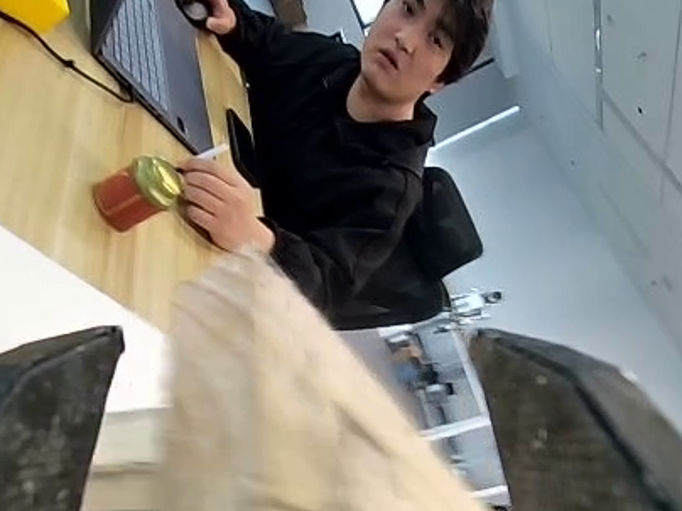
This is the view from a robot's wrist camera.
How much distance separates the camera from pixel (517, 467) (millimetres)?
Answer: 78 mm.
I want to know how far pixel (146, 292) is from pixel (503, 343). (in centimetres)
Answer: 43.3 cm.
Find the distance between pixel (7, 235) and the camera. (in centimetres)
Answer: 32.5 cm.
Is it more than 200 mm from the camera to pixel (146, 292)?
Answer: Yes.
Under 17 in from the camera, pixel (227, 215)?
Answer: No.
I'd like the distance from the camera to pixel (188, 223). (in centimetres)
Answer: 59.8 cm.
